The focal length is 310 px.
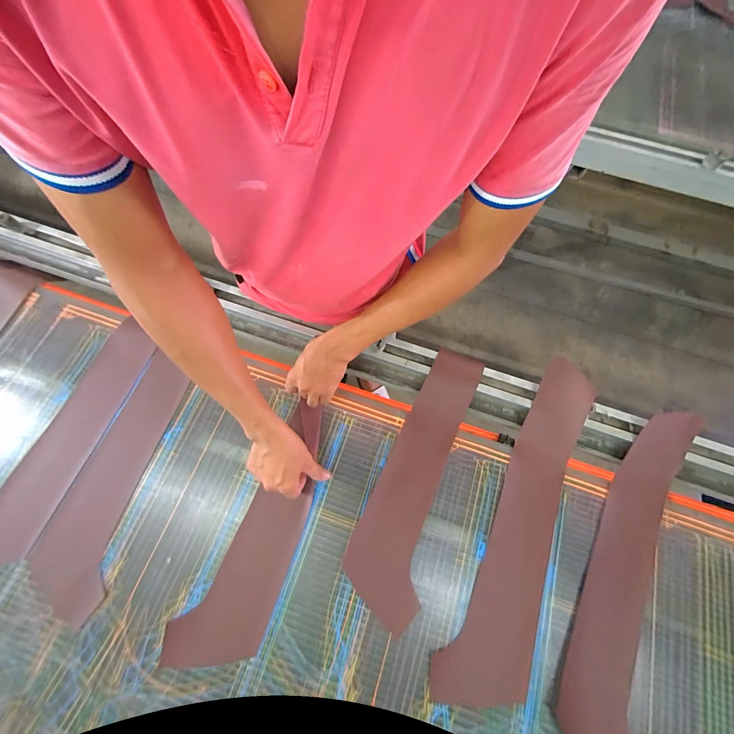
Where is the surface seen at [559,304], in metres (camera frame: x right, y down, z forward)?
(0.943, -0.304, 1.527)

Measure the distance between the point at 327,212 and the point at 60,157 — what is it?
0.599ft

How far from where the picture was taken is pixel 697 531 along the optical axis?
1.751 ft

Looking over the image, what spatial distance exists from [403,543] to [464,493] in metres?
0.134

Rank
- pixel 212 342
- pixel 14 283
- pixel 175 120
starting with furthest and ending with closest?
1. pixel 14 283
2. pixel 212 342
3. pixel 175 120

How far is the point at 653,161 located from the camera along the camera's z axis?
0.788 m

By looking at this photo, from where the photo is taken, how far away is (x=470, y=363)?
58.8 centimetres

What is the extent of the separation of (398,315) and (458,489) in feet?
1.078

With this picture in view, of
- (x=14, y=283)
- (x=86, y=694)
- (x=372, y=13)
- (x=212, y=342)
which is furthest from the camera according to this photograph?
(x=14, y=283)

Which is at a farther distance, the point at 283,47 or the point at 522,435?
the point at 522,435

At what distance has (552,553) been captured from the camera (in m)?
0.513

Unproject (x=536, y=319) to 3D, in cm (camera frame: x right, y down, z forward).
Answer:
(82.2, -23.0, 150.9)

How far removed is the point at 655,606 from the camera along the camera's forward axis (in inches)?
19.46

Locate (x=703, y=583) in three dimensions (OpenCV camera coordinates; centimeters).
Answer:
(55.1, 35.5, 51.1)

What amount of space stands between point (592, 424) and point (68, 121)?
755 mm

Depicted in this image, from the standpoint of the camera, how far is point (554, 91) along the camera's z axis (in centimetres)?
20.8

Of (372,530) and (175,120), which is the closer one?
(175,120)

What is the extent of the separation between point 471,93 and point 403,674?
0.674 meters

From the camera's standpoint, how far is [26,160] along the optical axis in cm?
21.0

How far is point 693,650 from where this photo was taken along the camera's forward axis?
479 mm

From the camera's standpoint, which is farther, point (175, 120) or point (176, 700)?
point (176, 700)

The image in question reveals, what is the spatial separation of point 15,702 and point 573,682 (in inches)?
30.58

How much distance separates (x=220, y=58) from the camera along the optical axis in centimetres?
16.2
